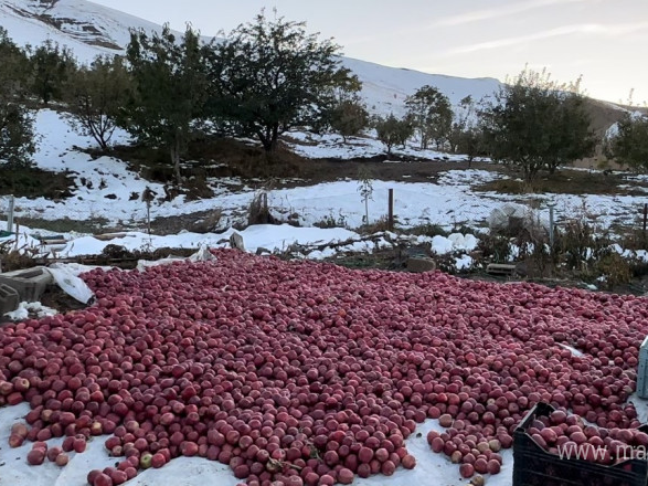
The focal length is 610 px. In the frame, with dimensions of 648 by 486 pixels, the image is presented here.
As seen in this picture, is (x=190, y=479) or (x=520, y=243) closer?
(x=190, y=479)

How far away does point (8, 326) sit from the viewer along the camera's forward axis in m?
4.36

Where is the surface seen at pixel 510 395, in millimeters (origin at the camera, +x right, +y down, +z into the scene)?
(1040, 852, 3326)

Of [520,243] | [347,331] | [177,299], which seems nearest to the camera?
[347,331]

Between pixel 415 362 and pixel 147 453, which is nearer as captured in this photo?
pixel 147 453

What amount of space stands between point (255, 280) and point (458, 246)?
362 centimetres

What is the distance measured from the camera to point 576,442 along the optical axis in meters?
2.58

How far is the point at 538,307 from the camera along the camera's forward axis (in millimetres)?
5320

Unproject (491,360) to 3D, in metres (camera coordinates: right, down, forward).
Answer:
(1.08, 0.76, 3.86)

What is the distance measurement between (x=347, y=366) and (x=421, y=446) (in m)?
0.89

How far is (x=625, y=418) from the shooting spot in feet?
10.2

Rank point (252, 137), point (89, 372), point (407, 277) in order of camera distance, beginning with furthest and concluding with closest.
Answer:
1. point (252, 137)
2. point (407, 277)
3. point (89, 372)

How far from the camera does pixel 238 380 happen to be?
355 centimetres

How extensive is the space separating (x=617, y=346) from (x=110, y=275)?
14.9 ft

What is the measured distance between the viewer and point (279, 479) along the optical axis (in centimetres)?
261

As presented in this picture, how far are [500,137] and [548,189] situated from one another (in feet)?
7.42

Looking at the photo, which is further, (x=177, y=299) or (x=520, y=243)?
(x=520, y=243)

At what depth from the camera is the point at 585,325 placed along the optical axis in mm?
4652

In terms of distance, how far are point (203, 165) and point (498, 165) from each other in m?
12.3

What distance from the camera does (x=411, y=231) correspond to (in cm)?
1026

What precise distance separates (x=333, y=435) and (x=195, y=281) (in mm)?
3344

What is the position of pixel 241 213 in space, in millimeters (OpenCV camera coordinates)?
(-1602, -571, 12010)

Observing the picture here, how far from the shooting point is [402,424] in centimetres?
310
